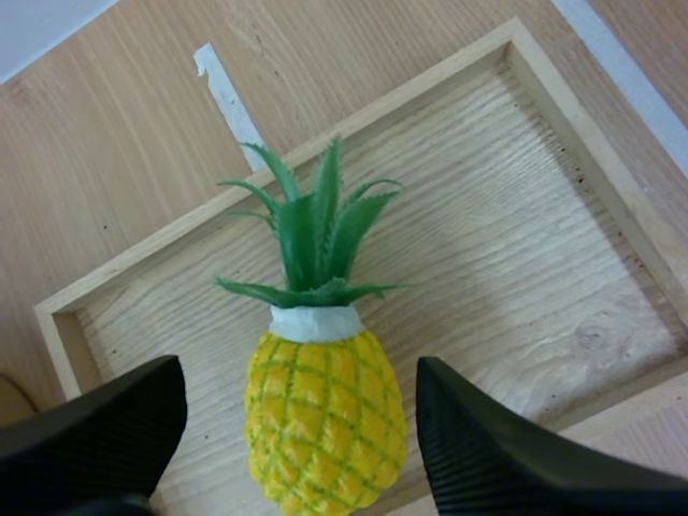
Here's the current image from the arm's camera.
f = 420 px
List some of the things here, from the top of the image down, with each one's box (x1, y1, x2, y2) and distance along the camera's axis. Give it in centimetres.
- wooden tray: [37, 20, 688, 515], 17.5 cm
- yellow toy pineapple: [217, 139, 407, 516], 13.0 cm

